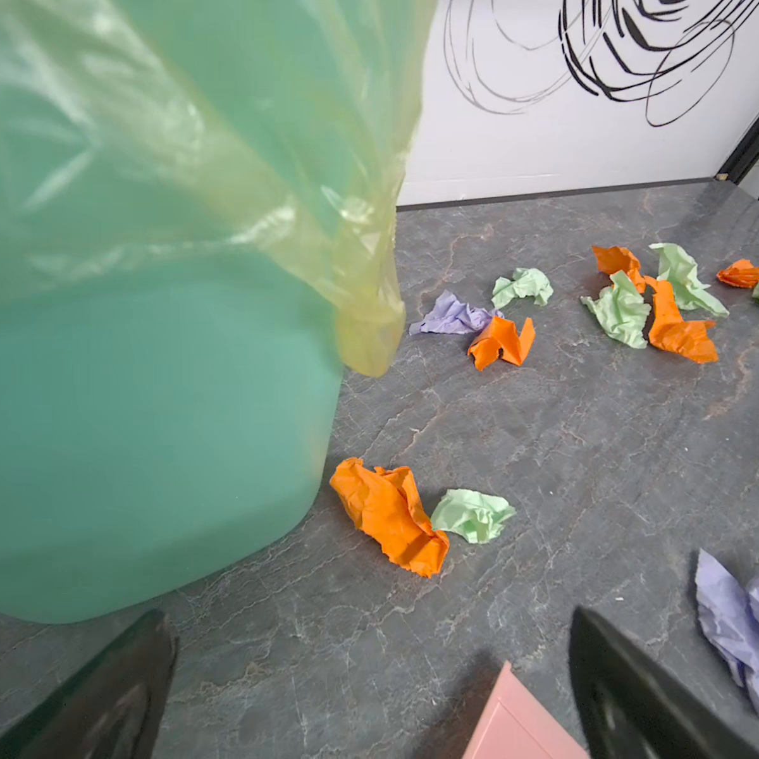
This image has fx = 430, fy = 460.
> Pushing the pink dustpan from its right side in the image, would it travel toward the edge or the middle of the photo? Format: JSON
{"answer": "the middle"}
> Does dragging the pink dustpan rightward take it away from the middle of the image? Format: JSON
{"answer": "yes"}
